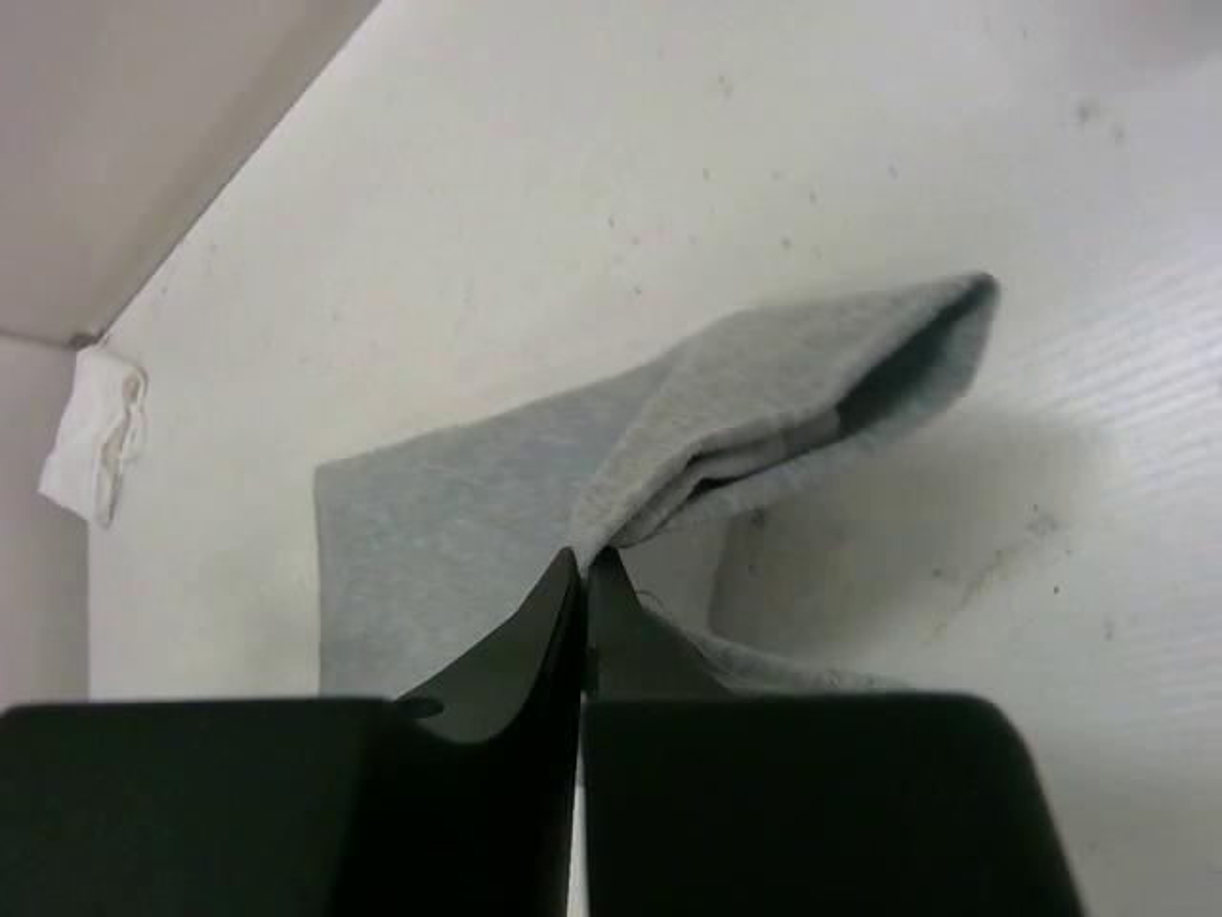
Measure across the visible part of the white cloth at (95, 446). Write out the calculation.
Real size ≈ 15.8 cm
Opposite edges: (75, 513), (121, 360)
Size in the image = √((121 - 75)² + (513 - 360)²) = 160 px
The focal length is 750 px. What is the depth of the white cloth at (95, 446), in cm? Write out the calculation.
Depth = focal length × real size / size in the image = 750 × 15.8 / 160 = 74.1 cm
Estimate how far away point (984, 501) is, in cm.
24.0
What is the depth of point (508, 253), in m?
0.394
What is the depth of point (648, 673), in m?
0.085
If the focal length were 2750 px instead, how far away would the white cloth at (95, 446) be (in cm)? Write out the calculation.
Depth = focal length × real size / size in the image = 2750 × 15.8 / 160 = 271.6 cm
